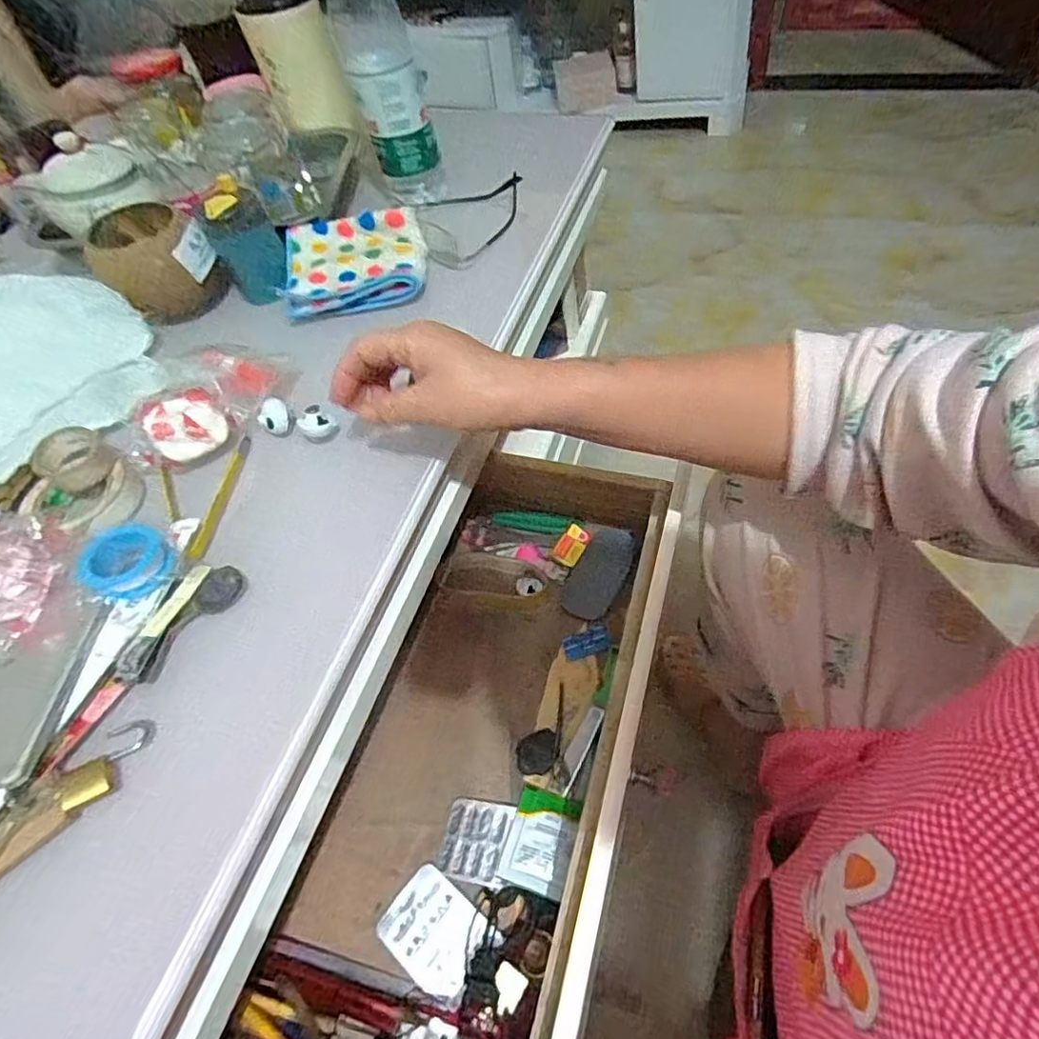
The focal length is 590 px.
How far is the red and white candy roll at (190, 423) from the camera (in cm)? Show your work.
Endpoints: (151, 451), (224, 409)
Actual size: about 5.9 cm
Size in the image = sqrt((224 - 151)^2 + (451 - 409)^2) = 84 px
Distance from the camera = focal length * actual size / size in the image = 590 * 5.9 / 84 = 41.4 cm
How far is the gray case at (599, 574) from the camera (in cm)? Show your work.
Endpoints: (623, 529), (577, 619)
Actual size: about 9.8 cm
Size in the image = sqrt((623 - 577)^2 + (619 - 529)^2) = 101 px
Distance from the camera = focal length * actual size / size in the image = 590 * 9.8 / 101 = 57.2 cm
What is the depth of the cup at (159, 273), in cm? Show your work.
Endpoints: (105, 216), (216, 305)
Actual size: about 12.6 cm
Size in the image = sqrt((216 - 105)^2 + (305 - 216)^2) = 142 px
Distance from the camera = focal length * actual size / size in the image = 590 * 12.6 / 142 = 52.4 cm
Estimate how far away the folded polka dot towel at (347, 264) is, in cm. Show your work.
Endpoints: (285, 262), (427, 262)
Actual size: about 13.1 cm
Size in the image = 427 - 285 = 142 px
Distance from the camera = focal length * actual size / size in the image = 590 * 13.1 / 142 = 54.4 cm
